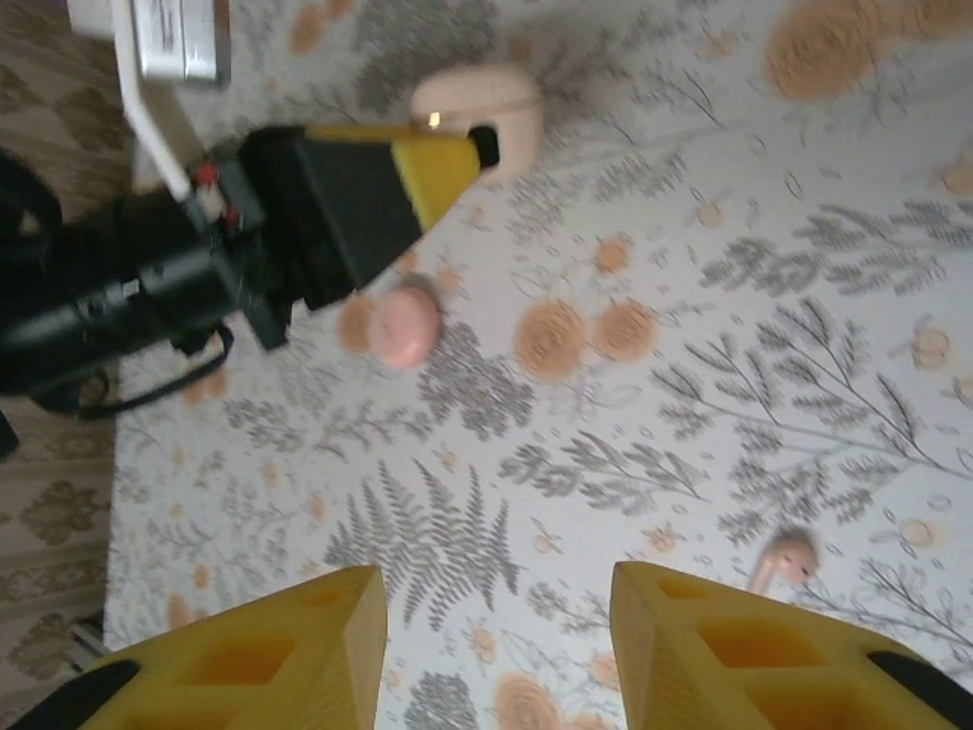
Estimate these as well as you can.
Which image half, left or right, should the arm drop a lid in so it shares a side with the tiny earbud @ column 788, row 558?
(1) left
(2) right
2
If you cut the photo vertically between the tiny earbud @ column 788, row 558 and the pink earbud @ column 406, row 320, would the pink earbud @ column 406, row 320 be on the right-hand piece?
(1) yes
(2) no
2
